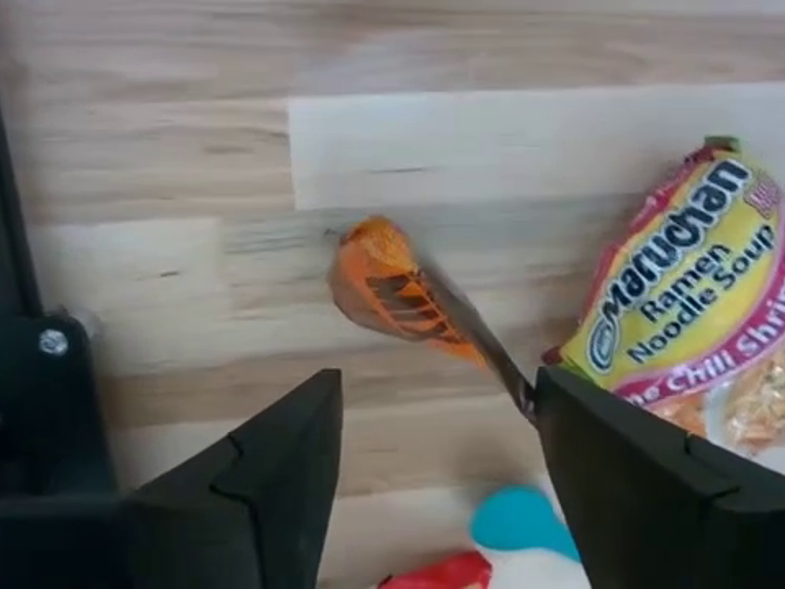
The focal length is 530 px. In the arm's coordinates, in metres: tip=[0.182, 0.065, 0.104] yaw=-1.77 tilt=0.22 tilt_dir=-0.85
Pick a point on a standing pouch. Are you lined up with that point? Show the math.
Standing pouch: pixel (393, 295)
Where the gripper would land: (398, 316)
Gap right in the image ≈ -0.001 m
Gap up in the image ≈ 0.007 m
Image right, in the arm's axes = (cos(yaw), sin(yaw)) = (cos(-1.77), sin(-1.77)) = (-0.198, -0.980)
Image up, in the arm's axes = (-sin(yaw), cos(yaw)) = (0.980, -0.198)
Move = gap right · image right + gap up · image up = -0.001 · (-0.198, -0.980) + 0.007 · (0.980, -0.198) = (0.007, 0.000) m
Goal = tip + move = (0.182, 0.065) + (0.007, 0.000) = (0.189, 0.065) m
Distance to move = √(0.007² + 0.000²) = 0.007 m
Lined up (within 0.02 m)? 0.007 < 0.02, so yes
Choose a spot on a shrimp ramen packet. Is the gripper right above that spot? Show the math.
Shrimp ramen packet: pixel (707, 295)
Where the gripper would land: (398, 316)
Gap right in the image ≈ 0.116 m
Gap up in the image ≈ 0.004 m
Image right, in the arm's axes = (cos(yaw), sin(yaw)) = (cos(-1.77), sin(-1.77)) = (-0.198, -0.980)
Image up, in the arm's axes = (-sin(yaw), cos(yaw)) = (0.980, -0.198)
Move = gap right · image right + gap up · image up = 0.116 · (-0.198, -0.980) + 0.004 · (0.980, -0.198) = (-0.019, -0.114) m
Goal = tip + move = (0.182, 0.065) + (-0.019, -0.114) = (0.163, -0.049) m
Distance to move = √((-0.019)² + (-0.114)²) = 0.116 m
Lined up (within 0.02 m)? 0.116 ≥ 0.02, so no
